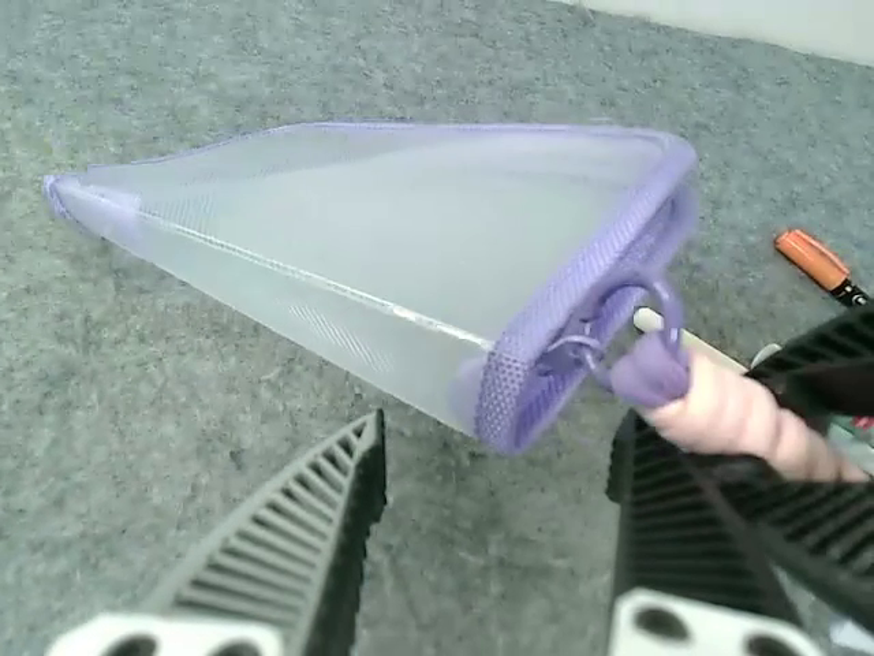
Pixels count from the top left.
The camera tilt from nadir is 30 deg.
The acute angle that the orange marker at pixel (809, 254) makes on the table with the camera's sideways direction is 45 deg.
